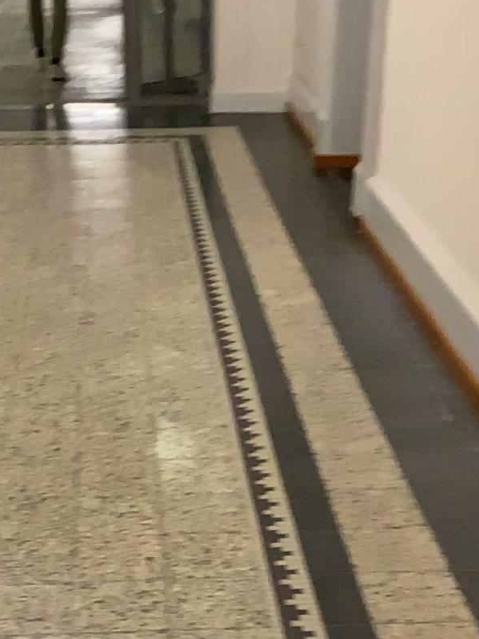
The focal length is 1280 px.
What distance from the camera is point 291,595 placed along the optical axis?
2603 mm

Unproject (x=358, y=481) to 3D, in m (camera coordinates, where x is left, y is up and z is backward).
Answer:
(-0.29, -0.40, -3.13)

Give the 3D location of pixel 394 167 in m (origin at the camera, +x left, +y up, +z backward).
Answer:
(-0.55, 0.54, -4.75)

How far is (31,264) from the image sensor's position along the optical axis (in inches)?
190

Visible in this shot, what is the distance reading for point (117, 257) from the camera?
16.0 feet

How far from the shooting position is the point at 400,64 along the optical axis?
15.4 ft

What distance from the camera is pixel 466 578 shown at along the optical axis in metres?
2.68

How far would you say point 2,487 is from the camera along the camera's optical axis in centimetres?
306

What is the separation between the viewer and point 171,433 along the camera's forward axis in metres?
3.40

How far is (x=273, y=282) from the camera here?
463 cm

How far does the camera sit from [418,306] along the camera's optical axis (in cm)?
435
